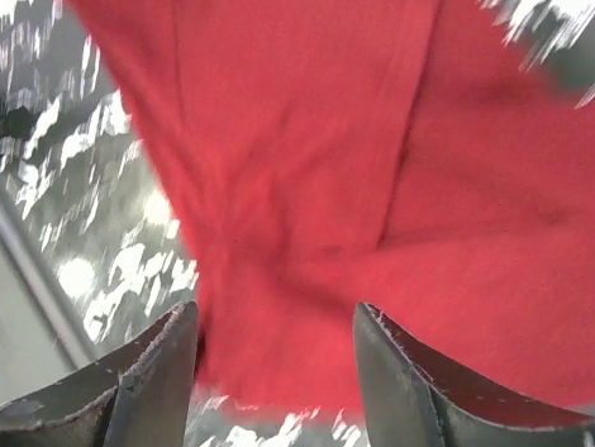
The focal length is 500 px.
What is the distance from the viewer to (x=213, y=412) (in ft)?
1.302

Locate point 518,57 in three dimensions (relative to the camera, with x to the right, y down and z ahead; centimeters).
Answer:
(13.7, -10.3, 31.7)

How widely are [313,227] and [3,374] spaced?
338 mm

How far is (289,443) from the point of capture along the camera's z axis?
1.248ft

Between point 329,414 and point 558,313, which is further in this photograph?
point 329,414

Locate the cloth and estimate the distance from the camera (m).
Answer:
[376, 167], 0.341 m

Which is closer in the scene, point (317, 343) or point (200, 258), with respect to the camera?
point (317, 343)

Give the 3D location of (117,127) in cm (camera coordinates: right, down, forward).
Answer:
(-14.7, -7.8, 40.2)

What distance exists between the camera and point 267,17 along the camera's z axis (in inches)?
13.88

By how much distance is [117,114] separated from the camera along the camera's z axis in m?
0.401

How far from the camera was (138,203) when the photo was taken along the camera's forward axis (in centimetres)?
40.2

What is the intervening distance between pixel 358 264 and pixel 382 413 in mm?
243

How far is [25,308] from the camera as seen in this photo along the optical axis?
0.442 m

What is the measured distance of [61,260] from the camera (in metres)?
0.428

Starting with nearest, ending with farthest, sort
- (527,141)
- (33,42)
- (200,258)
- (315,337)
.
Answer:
(527,141)
(315,337)
(200,258)
(33,42)

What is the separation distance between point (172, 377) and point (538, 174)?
274 mm

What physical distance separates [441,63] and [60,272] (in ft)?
1.153

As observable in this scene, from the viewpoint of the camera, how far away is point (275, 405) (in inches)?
14.86
